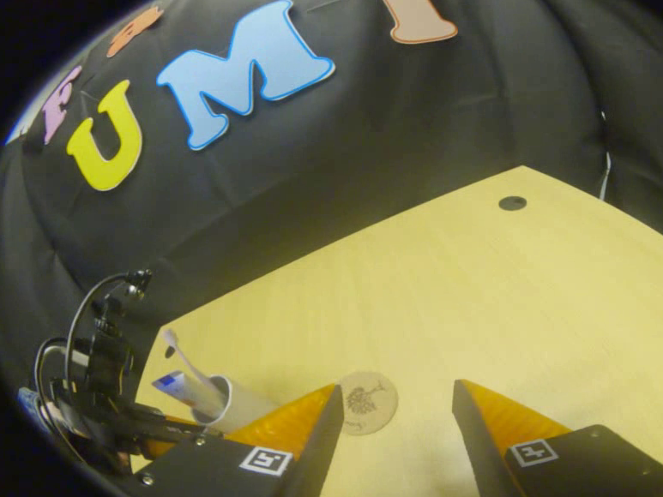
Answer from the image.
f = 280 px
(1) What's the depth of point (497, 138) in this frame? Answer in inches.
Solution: Looks like 20.1 in.
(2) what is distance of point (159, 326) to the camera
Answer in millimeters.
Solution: That's 761 mm.
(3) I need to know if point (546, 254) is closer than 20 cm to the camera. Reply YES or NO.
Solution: NO
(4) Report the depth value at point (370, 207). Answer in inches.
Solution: It's about 24.1 in away.
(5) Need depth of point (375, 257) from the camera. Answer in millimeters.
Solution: Somewhere near 506 mm.
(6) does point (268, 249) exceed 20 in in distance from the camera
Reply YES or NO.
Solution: YES
